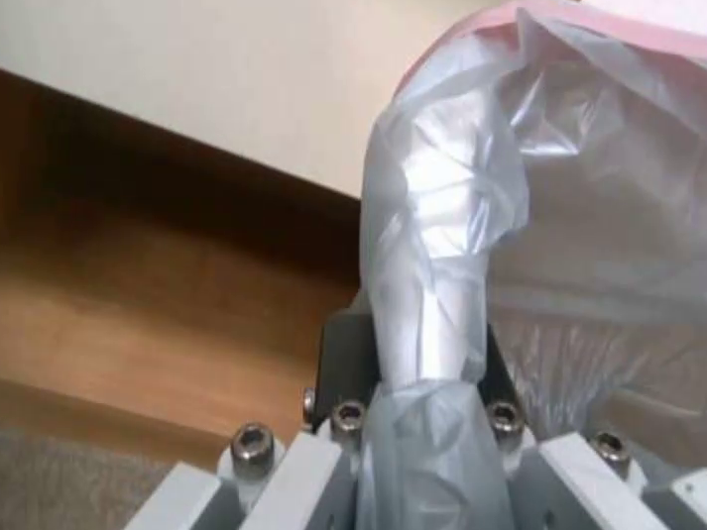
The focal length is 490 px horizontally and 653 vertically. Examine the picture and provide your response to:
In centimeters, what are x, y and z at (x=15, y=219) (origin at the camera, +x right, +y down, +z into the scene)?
(-33.5, -3.4, 47.5)

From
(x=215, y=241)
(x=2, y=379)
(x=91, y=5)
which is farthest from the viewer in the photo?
(x=215, y=241)

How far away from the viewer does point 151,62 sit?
0.259m

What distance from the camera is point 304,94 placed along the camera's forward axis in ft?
0.872

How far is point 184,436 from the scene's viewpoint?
0.418m

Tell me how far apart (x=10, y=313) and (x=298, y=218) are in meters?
0.320

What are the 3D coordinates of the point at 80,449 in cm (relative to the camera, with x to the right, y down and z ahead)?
(-25.1, 12.7, 43.3)

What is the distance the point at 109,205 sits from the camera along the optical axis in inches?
20.99

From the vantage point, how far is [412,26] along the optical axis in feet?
0.812

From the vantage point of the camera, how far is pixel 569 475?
0.258 ft

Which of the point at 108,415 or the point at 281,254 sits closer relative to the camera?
the point at 108,415

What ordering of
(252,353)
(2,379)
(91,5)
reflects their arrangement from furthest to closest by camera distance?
(252,353)
(2,379)
(91,5)

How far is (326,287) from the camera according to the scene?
1.854ft

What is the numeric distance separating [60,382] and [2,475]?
83mm

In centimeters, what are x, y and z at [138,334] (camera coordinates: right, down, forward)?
(-20.1, 4.9, 44.6)

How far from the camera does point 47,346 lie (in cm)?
41.1

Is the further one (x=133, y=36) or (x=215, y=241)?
(x=215, y=241)

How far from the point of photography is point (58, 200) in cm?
51.2

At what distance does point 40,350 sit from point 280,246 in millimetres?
261

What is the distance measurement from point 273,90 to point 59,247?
0.329 m

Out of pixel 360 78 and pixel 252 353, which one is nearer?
pixel 360 78

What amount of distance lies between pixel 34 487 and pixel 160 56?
0.321 metres

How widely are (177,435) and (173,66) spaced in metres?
0.257
